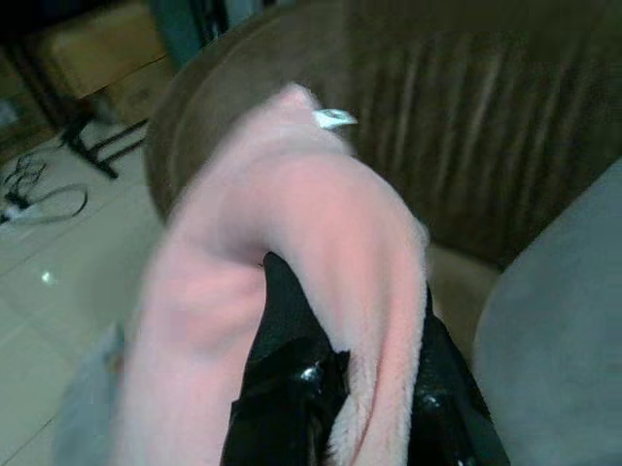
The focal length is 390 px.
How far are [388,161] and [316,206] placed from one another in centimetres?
54.4

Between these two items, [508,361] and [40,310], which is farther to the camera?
[40,310]

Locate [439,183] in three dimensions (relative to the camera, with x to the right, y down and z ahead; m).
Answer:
(0.185, -0.069, 0.574)

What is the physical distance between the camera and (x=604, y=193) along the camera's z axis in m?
0.325

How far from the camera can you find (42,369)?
0.966m

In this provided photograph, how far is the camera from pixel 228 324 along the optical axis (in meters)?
0.108

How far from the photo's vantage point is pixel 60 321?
3.475ft

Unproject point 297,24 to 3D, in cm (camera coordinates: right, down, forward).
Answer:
(-2.1, -29.4, 55.8)

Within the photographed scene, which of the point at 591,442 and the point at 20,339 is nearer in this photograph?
the point at 591,442

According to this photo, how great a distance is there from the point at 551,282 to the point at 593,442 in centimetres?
12.3

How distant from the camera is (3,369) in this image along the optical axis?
97.7 centimetres

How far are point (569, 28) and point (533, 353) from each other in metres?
0.372

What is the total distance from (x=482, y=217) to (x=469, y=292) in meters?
0.109

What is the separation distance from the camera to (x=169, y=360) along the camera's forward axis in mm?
116

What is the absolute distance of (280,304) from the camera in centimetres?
6.6

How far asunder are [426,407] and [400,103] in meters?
0.548

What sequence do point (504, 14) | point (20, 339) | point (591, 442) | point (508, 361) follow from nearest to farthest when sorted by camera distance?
point (591, 442) → point (508, 361) → point (504, 14) → point (20, 339)

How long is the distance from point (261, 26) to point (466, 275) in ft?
1.538

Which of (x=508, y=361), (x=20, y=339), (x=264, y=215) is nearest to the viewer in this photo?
(x=264, y=215)

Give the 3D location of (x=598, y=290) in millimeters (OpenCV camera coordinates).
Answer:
(209, 43, 288)

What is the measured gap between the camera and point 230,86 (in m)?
0.546

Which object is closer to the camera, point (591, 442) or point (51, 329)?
point (591, 442)

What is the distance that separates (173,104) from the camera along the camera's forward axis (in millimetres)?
551
